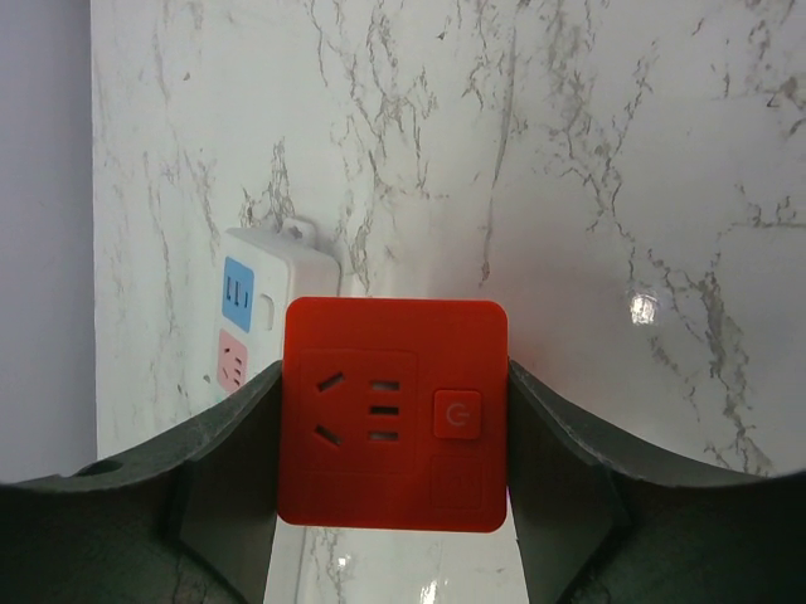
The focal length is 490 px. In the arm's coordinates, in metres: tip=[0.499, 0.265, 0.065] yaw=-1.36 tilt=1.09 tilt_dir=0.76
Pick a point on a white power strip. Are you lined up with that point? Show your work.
White power strip: pixel (270, 269)
Spot straight below the gripper: (394, 371)
Offset right in the picture ≈ -0.103 m
Offset up in the picture ≈ 0.036 m
Picture right, in the arm's axes = (cos(yaw), sin(yaw)) = (cos(-1.36), sin(-1.36)) = (0.209, -0.978)
Picture up, in the arm's axes = (-sin(yaw), cos(yaw)) = (0.978, 0.209)
Move = offset right * picture right + offset up * picture up = -0.103 * (0.209, -0.978) + 0.036 * (0.978, 0.209) = (0.014, 0.108) m
Goal = tip + move = (0.499, 0.265) + (0.014, 0.108) = (0.513, 0.373) m
Distance to move = sqrt(0.014^2 + 0.108^2) = 0.109 m
Lined up (within 0.02 m)? 0.109 >= 0.02, so no
